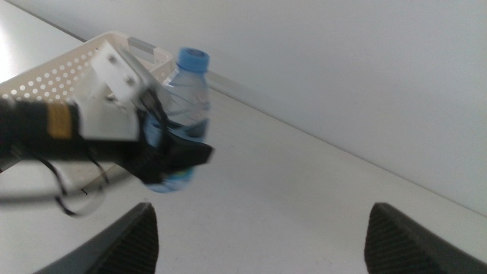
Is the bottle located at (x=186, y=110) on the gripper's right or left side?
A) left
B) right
A
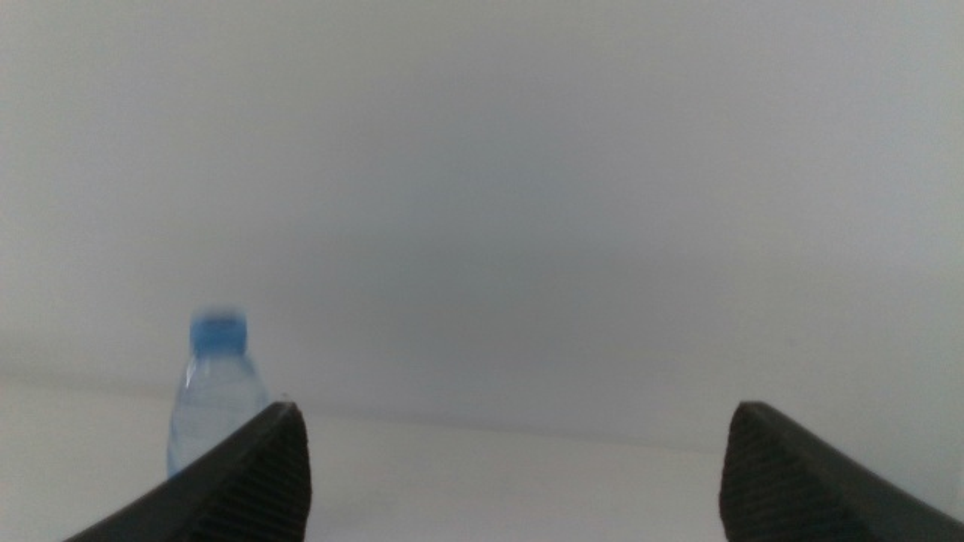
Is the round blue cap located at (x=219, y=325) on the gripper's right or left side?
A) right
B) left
B
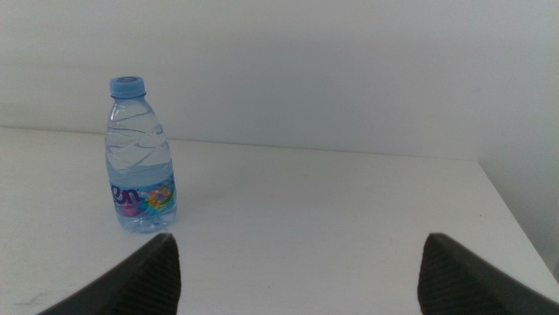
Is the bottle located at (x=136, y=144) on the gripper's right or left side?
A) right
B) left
B
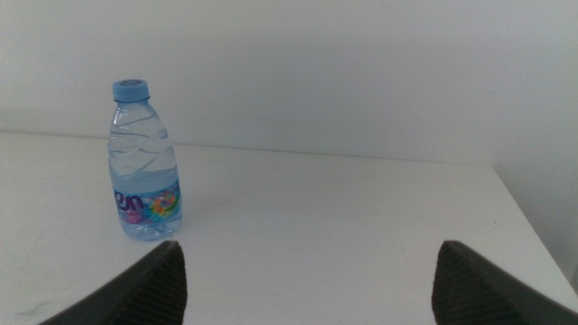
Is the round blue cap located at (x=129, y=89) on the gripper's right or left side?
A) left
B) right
A
